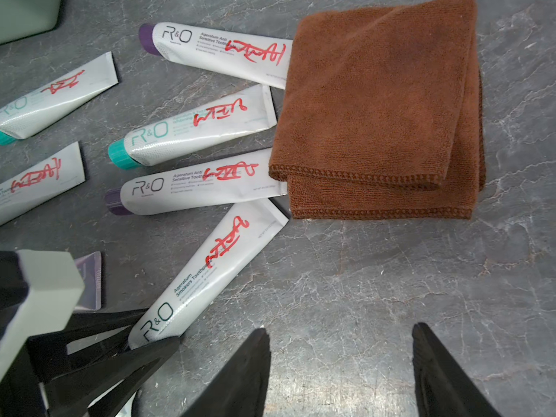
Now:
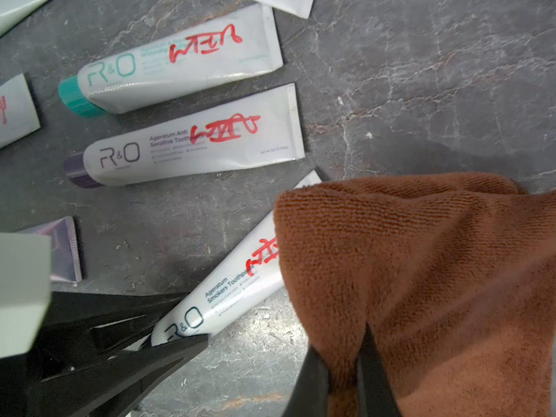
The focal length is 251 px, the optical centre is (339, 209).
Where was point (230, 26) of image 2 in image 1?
[238, 99]
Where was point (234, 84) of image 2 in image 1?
[240, 139]
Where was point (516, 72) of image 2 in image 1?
hidden
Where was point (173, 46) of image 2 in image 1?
[196, 115]
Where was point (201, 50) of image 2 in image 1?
[216, 117]
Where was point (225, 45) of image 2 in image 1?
[234, 112]
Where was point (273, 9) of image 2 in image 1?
[270, 87]
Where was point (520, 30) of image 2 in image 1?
hidden
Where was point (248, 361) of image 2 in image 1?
hidden
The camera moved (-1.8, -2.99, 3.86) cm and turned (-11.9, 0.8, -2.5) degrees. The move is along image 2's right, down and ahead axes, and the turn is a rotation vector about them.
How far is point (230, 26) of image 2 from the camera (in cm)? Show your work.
Match in image 1: (238, 99)
Lens distortion: small, but non-square pixels can throw off triangulation
Estimated depth ≈ 17.2 cm
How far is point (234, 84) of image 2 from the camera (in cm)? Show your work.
Match in image 1: (240, 139)
Lens distortion: small, but non-square pixels can throw off triangulation
Estimated depth ≈ 18.6 cm
